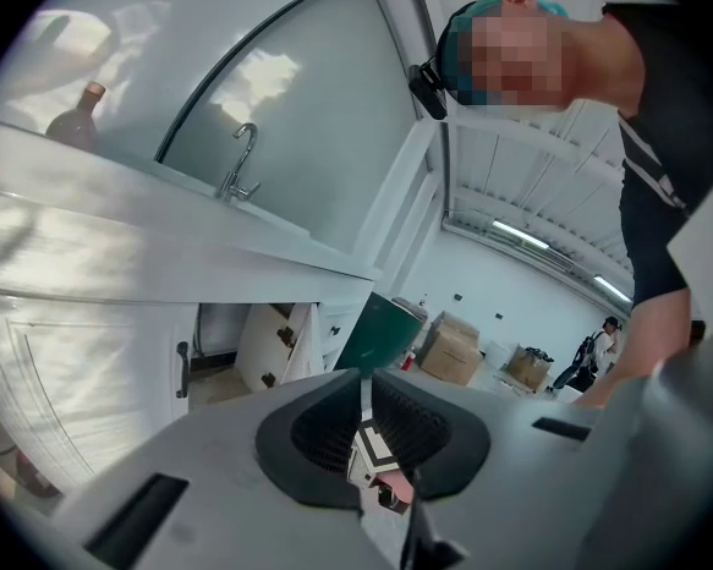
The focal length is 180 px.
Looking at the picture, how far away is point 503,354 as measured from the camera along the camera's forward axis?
322.0 centimetres

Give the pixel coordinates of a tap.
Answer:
(242, 164)

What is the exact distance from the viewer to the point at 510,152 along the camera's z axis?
160.4 cm

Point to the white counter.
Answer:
(152, 193)

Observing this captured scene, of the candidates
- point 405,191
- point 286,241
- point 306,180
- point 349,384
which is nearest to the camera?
point 349,384

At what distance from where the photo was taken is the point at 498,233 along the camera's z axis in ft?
12.05

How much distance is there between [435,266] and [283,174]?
4225 millimetres

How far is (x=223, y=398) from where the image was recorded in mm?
476

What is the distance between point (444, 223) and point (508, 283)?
2.22m

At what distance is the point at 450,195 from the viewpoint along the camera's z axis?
318.0 cm

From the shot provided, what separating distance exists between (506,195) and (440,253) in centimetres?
206.6

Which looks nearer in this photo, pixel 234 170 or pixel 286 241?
pixel 286 241

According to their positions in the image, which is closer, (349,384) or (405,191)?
(349,384)

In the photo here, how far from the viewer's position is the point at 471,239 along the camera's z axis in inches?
160.13

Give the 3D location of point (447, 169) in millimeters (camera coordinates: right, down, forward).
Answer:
(1516, -1944, 2593)

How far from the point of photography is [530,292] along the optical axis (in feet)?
11.77

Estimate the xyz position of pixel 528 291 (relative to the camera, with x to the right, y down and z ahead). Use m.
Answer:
(4.314, 0.202, 3.604)

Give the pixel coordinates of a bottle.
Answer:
(78, 108)

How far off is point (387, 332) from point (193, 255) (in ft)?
3.04

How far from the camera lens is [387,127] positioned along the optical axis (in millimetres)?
1272
